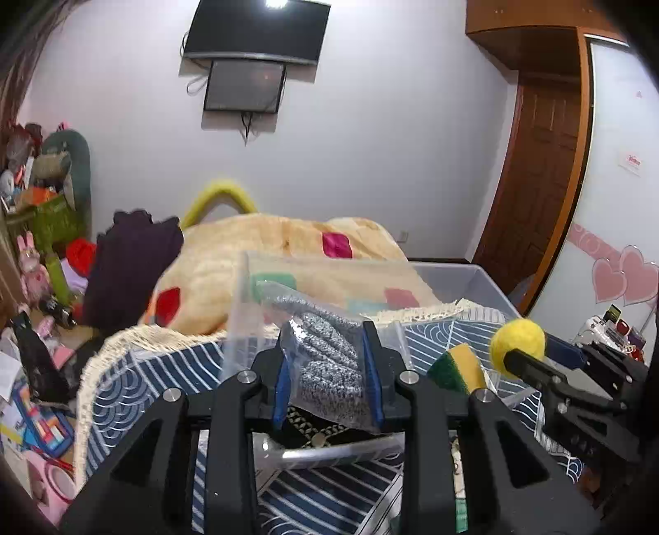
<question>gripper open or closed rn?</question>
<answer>Partly open, gripping a plastic bag</answer>
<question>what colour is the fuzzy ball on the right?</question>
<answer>Yellow</answer>
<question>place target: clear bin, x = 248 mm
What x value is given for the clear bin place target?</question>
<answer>The place target's x value is 248 mm.</answer>
<question>What distance is the sponge at pixel 455,368 from the camera at?</question>
<answer>About 18.0 centimetres</answer>
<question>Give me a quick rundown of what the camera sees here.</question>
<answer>A gripper is holding a clear plastic bag with something grey and white inside, over a clear plastic bin on a patterned cloth. Behind it are a bed with a light patterned blanket, a wall-mounted screen and a brown door. Toys and other clutter are piled on the left.</answer>
